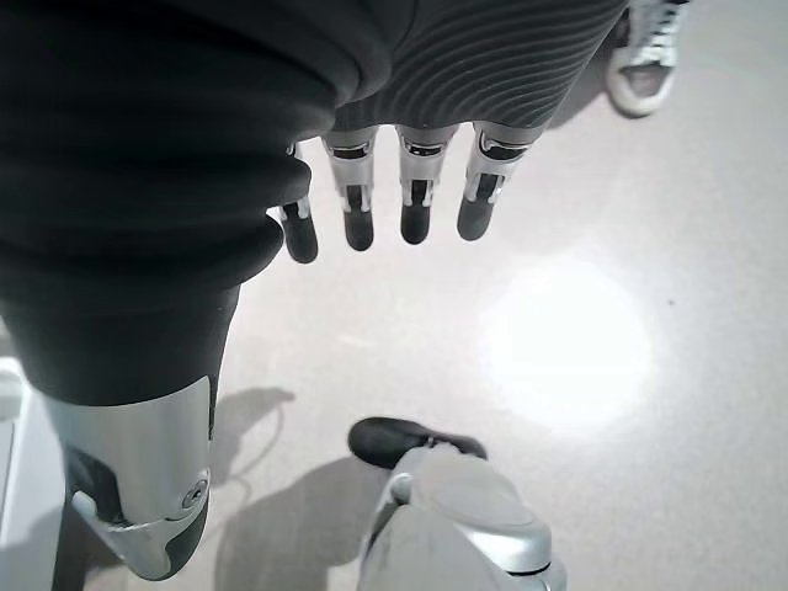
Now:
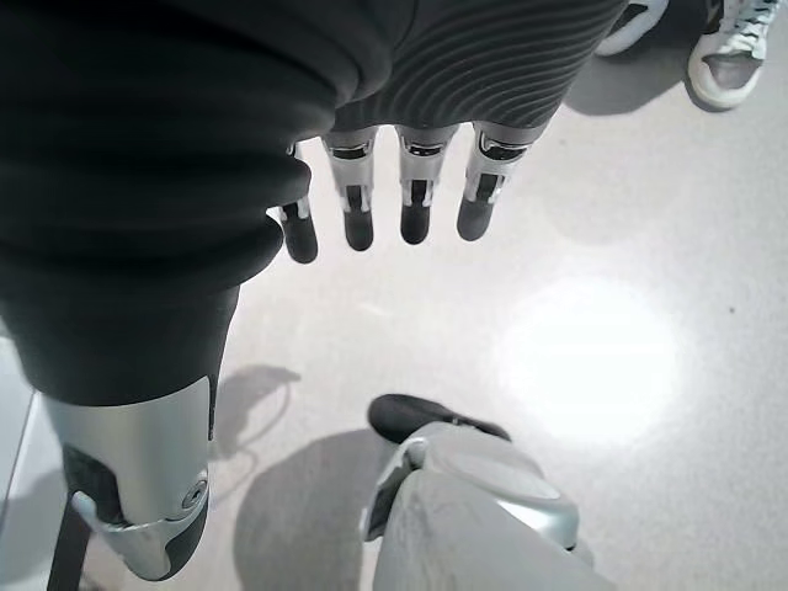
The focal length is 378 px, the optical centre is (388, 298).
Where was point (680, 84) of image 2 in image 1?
[601, 96]
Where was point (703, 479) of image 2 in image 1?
[665, 464]
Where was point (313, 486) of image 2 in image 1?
[300, 522]
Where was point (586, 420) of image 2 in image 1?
[553, 421]
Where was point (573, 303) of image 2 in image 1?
[528, 311]
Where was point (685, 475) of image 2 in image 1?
[648, 462]
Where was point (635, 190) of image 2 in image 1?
[573, 199]
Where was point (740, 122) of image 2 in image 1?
[659, 126]
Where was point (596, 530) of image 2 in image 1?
[574, 525]
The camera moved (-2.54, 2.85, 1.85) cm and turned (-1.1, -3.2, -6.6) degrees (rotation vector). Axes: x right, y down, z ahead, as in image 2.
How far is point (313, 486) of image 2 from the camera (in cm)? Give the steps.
Same point in image 1: (300, 522)
Lens distortion: small
Corrected for the turn = (300, 522) rotated by (1.1, 3.2, 6.6) degrees = (299, 499)
Shift in x = 299 - 313 = -14 px
Pixels from centre = 299 - 388 = -89 px
Depth = (focal length * move right - pixels from centre * move ahead) / shift = (378 * (-2.54) - (-89) * 1.85) / (-14) = (-960.12 - (-164.65)) / (-14) = -795.47 / (-14) = 56.8 cm
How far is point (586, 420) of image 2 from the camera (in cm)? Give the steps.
Same point in image 1: (553, 421)
Lens distortion: small
Corrected for the turn = (553, 421) rotated by (1.1, 3.2, 6.6) degrees = (562, 436)
Shift in x = 562 - 586 = -24 px
Pixels from centre = 562 - 388 = 174 px
Depth = (focal length * move right - pixels from centre * move ahead) / shift = (378 * (-2.54) - 174 * 1.85) / (-24) = (-960.12 - 321.9) / (-24) = -1282.02 / (-24) = 53.4 cm
